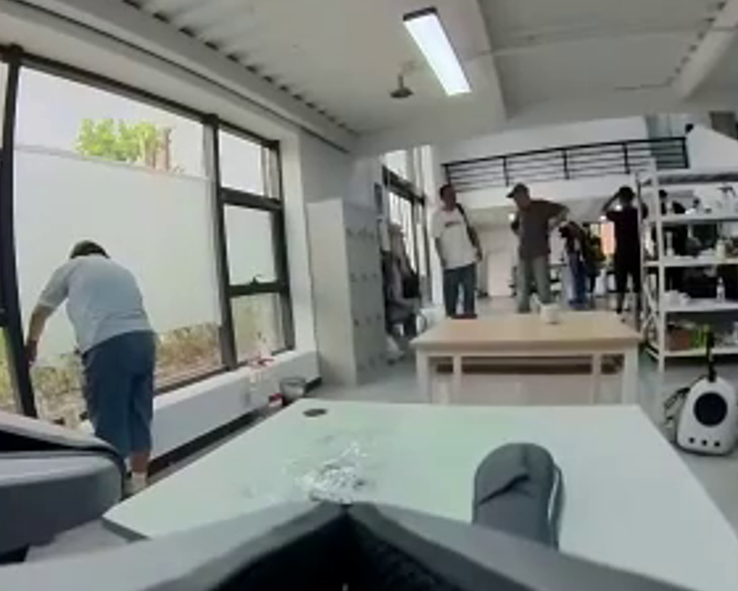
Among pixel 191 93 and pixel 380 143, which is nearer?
pixel 191 93

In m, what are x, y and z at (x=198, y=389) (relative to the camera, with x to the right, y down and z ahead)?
(-1.247, 0.687, 2.723)

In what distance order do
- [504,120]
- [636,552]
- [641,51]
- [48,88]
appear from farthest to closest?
[504,120] → [641,51] → [48,88] → [636,552]

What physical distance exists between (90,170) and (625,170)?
19.663 ft

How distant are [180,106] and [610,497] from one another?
3.488 meters

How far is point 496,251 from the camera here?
17.945 feet

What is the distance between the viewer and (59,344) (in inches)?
75.78

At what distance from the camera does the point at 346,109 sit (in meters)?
4.134

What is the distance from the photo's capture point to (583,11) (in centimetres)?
239.9

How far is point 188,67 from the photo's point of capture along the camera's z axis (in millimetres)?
2475

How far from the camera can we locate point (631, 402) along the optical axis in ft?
4.857

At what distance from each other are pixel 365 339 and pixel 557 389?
6.230 ft

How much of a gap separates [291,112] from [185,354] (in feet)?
7.998

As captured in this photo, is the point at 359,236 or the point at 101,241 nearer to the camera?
the point at 101,241

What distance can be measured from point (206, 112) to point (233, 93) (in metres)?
0.297

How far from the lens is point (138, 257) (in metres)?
2.520

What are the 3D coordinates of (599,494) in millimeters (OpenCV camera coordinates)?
(321, 272, 473)

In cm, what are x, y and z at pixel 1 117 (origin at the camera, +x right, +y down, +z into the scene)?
(-200.3, -99.9, 158.2)

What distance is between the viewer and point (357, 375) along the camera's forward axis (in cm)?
384.1

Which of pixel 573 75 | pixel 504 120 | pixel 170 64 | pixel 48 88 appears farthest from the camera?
pixel 504 120

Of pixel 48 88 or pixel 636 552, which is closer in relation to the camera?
pixel 636 552

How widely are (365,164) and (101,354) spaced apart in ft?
14.541

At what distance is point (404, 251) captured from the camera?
5217 mm
